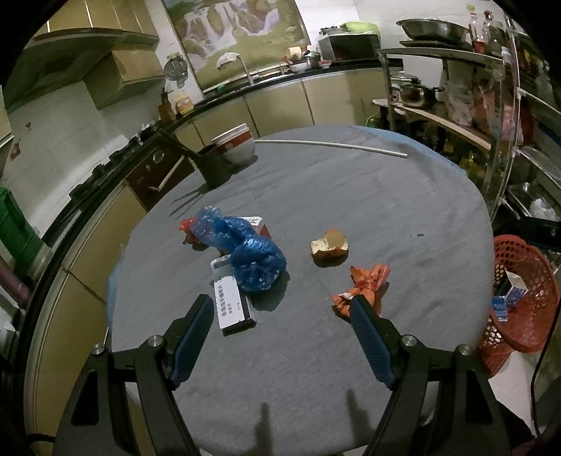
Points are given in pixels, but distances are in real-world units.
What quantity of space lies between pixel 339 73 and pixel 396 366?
1.71 meters

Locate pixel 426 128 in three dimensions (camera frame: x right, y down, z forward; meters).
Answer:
(0.751, -0.573, 0.794)

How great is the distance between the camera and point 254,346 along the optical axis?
0.23 m

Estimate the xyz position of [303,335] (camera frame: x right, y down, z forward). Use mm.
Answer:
(27, 109, 227)

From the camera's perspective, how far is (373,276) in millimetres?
231

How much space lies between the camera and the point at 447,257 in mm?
225

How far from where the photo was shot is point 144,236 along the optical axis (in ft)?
1.66

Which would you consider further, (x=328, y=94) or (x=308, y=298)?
(x=328, y=94)

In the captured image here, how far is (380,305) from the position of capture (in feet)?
0.72

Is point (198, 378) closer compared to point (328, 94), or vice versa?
point (198, 378)

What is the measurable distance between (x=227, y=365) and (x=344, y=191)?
34.4cm

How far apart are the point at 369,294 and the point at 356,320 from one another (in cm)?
12.5

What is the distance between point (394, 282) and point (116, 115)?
2.01 metres

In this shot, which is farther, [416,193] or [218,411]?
[416,193]

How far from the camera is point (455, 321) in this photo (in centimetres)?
17.0

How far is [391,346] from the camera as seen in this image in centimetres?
7.0

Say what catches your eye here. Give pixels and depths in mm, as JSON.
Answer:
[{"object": "grey table", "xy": [351, 196], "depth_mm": 366}, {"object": "bowl", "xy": [235, 144], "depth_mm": 528}, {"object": "white box", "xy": [233, 307], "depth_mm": 263}, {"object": "blue bag", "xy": [245, 253], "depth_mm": 250}, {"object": "orange wrapper", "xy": [365, 284], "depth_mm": 227}]

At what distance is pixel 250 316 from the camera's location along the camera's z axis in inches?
9.77
